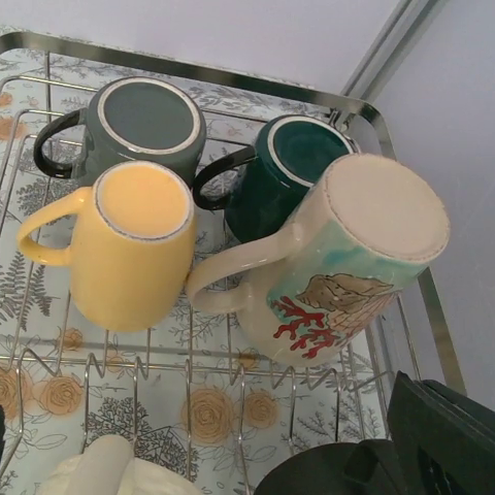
**Question:** Judging by the camera image, is 'the gripper is not to the left of the dark teal cup at x=284, y=175' true or false? Format: JSON
**Answer:** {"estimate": "false"}

**Question:** Would the yellow cup at x=131, y=242 be cut away before the middle if you cropped the photo bit by bit from its left side? Format: JSON
**Answer:** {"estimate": "yes"}

**Question:** If my eyes are on the black cup at x=335, y=469 and I'm where the camera is, should I glance right or left to spot the cream-white cup at x=113, y=469? Format: JSON
**Answer:** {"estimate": "left"}

**Question:** Adding atmospheric haze in post, where far objects fade toward gray, which of the dark teal cup at x=284, y=175 or the cream-white cup at x=113, y=469 would keep more of its original color? Format: JSON
**Answer:** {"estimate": "the cream-white cup"}

**Question:** If you crop this photo a little at a time from the top edge, which of the black cup at x=335, y=469 or the yellow cup at x=131, y=242 gets cut off first? Format: JSON
**Answer:** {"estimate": "the yellow cup"}

**Question:** Suppose the camera were aimed squarely at the yellow cup at x=131, y=242. Which way, left or right, should it pan to center the black cup at x=335, y=469? Format: JSON
**Answer:** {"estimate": "right"}

